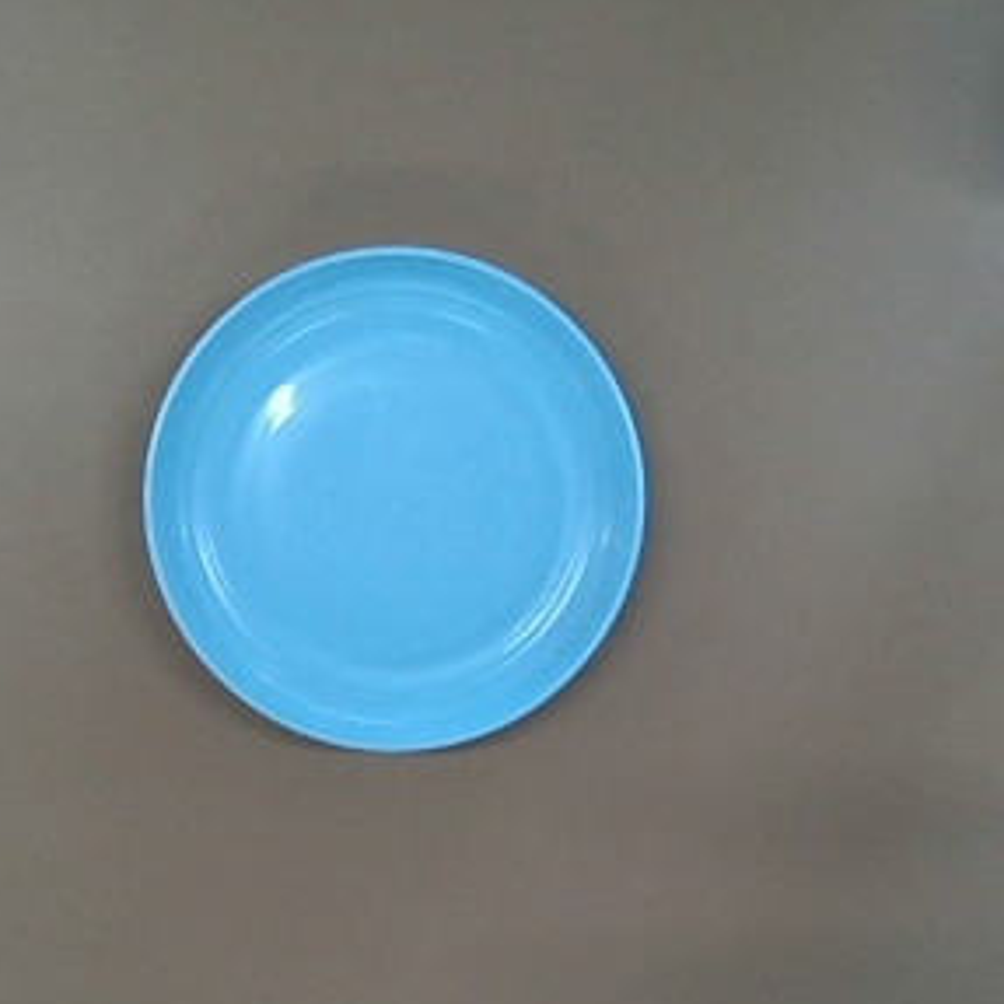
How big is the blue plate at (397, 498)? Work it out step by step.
Real span ~ 20.1 cm
Opposite edges: (393, 250), (393, 750)
Span in the image = 750 - 250 = 500 px
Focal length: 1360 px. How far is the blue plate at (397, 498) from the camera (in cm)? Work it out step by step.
Distance from the camera = focal length * real span / span in the image = 1360 * 20.1 / 500 = 54.7 cm
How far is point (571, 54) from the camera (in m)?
0.534
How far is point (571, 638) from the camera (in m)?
0.556
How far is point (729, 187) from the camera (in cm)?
54.1
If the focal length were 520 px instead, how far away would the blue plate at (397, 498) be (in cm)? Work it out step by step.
Distance from the camera = focal length * real span / span in the image = 520 * 20.1 / 500 = 20.9 cm
